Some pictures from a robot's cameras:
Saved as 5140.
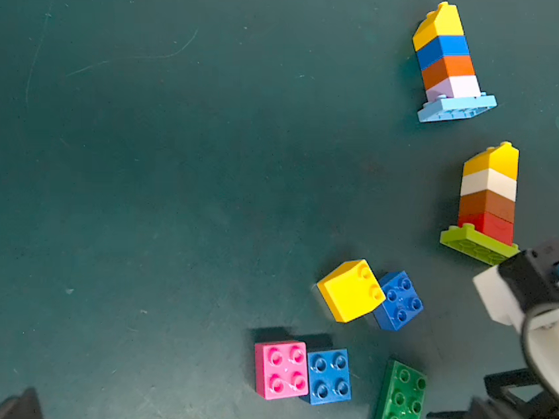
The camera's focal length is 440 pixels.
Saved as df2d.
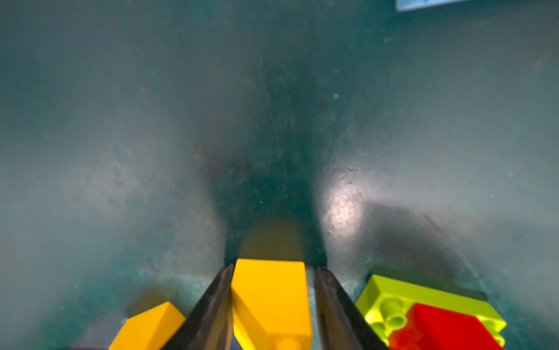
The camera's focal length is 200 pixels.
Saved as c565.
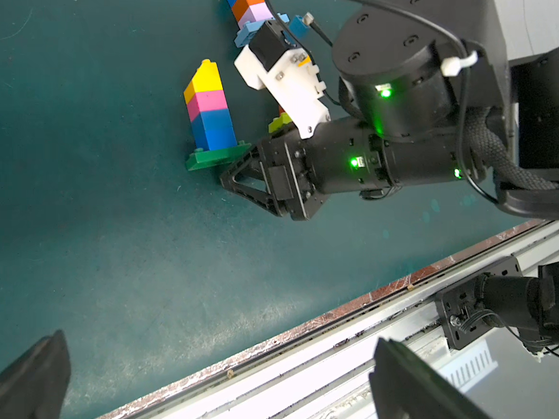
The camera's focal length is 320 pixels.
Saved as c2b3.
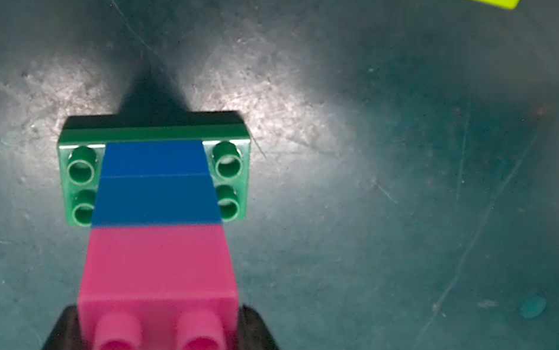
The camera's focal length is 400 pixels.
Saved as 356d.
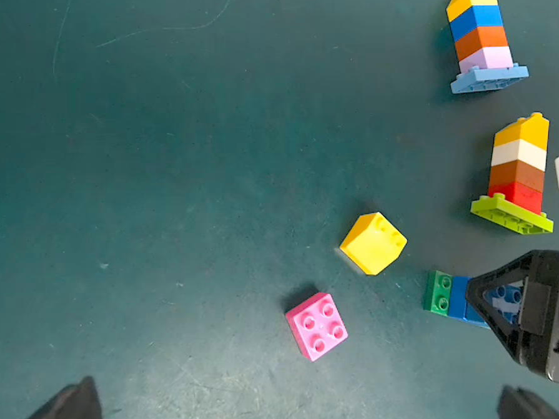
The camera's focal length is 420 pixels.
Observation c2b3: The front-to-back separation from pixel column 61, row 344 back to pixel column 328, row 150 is 59 millimeters.
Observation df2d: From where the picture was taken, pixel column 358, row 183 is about 75 millimeters away.
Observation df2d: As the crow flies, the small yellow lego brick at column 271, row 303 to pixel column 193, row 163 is 59 millimeters.
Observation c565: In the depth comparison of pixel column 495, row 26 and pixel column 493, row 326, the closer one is pixel column 495, row 26.
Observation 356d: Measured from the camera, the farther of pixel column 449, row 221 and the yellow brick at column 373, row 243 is pixel column 449, row 221.
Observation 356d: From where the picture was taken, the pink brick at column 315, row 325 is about 290 millimeters away.
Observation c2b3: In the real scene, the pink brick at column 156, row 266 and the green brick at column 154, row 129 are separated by 45 millimeters, point to point.
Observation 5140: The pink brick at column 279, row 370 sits 307 millimeters from the camera.
